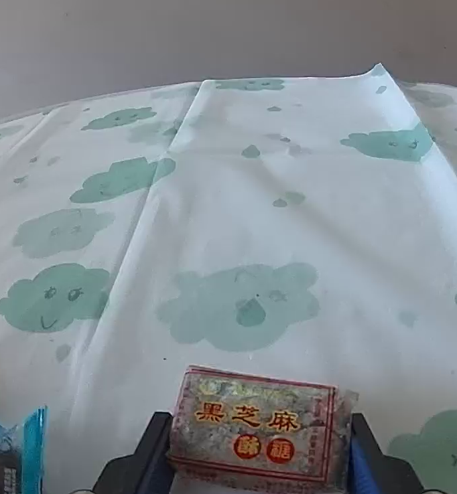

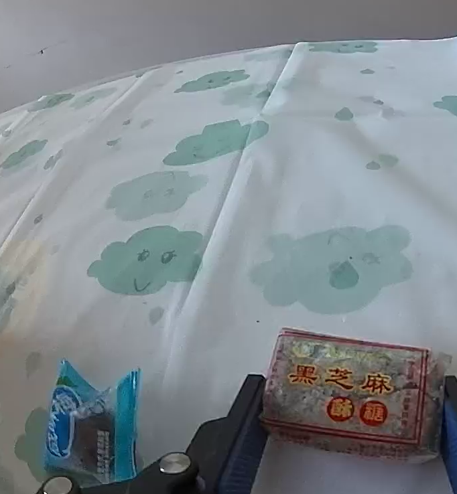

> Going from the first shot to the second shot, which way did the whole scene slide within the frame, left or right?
Right.
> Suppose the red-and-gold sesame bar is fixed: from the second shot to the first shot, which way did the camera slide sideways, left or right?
Right.
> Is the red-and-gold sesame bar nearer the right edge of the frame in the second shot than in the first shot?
Yes.
